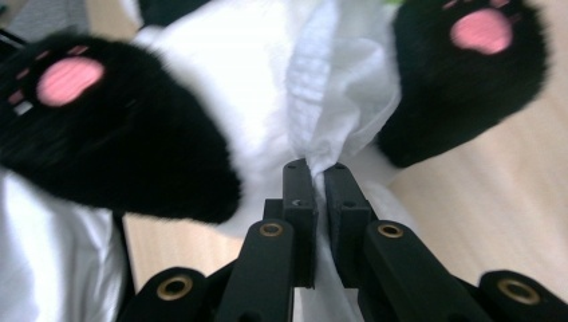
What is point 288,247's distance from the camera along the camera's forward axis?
0.062 meters

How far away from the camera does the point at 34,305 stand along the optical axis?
0.255 m

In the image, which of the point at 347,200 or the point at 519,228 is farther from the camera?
the point at 519,228

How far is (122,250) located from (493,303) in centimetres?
34.2

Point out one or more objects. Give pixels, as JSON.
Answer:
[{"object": "white wipe", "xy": [342, 86]}]

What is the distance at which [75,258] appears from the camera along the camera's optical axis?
11.20 inches

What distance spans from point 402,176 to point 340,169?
0.100m

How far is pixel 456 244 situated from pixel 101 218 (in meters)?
0.332

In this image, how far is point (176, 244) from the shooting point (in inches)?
7.43

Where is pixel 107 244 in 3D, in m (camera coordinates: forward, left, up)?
(0.299, 0.182, -0.086)

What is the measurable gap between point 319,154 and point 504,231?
132 millimetres

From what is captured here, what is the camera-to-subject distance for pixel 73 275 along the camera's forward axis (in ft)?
0.898

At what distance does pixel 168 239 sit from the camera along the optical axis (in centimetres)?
19.1

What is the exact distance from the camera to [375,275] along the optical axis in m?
0.064

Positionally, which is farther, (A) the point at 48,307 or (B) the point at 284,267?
(A) the point at 48,307

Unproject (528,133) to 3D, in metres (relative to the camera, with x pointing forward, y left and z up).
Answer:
(0.173, -0.147, 0.017)

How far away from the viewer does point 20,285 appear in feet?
0.840

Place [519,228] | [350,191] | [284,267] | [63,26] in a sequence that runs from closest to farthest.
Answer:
[284,267], [350,191], [519,228], [63,26]
